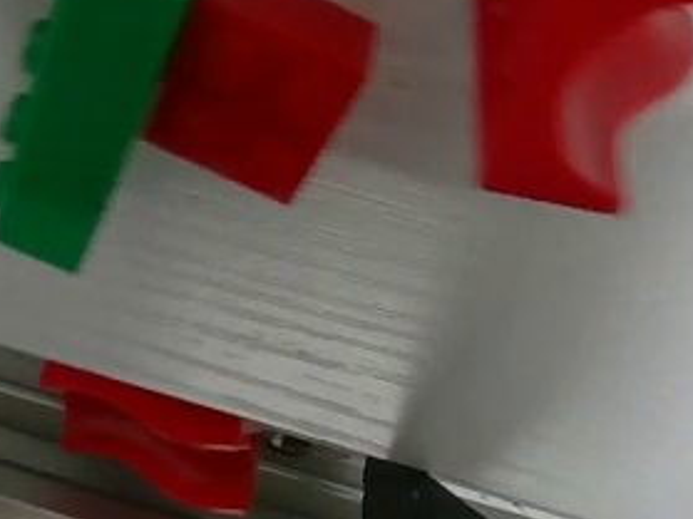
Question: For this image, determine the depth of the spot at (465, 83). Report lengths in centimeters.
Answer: 9.6cm.

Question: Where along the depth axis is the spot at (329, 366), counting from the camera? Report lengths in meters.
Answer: 0.121m from the camera.

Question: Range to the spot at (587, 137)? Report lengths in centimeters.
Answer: Around 6.7cm.

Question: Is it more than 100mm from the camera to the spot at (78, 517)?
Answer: yes

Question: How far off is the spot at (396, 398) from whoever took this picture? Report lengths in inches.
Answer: It's about 4.9in away.

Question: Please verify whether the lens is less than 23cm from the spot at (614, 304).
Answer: yes

